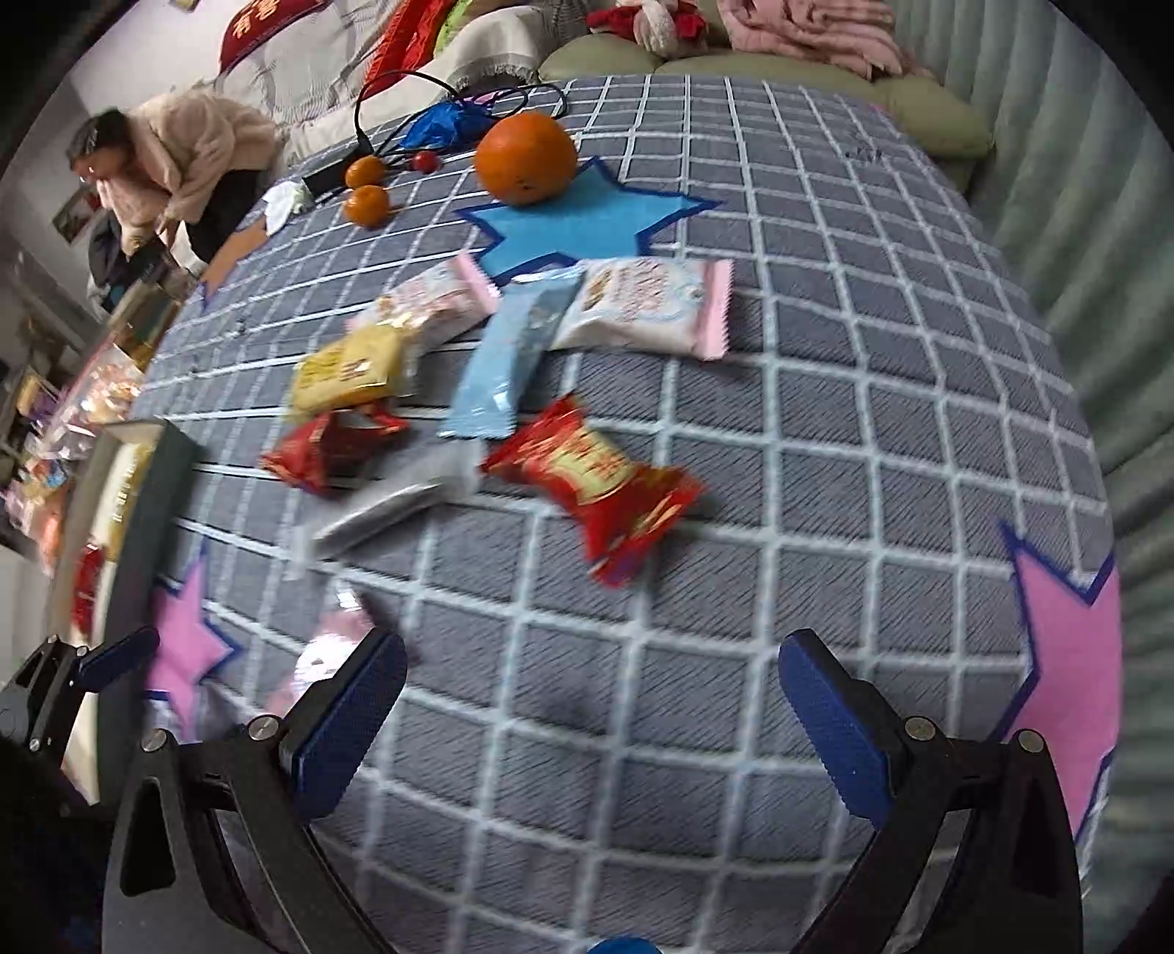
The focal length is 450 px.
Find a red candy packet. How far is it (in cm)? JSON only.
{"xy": [599, 483], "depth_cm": 13.4}
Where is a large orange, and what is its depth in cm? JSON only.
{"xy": [525, 158], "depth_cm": 20.1}
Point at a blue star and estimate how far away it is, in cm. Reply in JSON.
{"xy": [579, 217], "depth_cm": 23.1}
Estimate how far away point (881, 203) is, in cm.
21.2
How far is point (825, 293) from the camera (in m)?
0.186
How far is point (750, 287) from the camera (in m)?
0.191
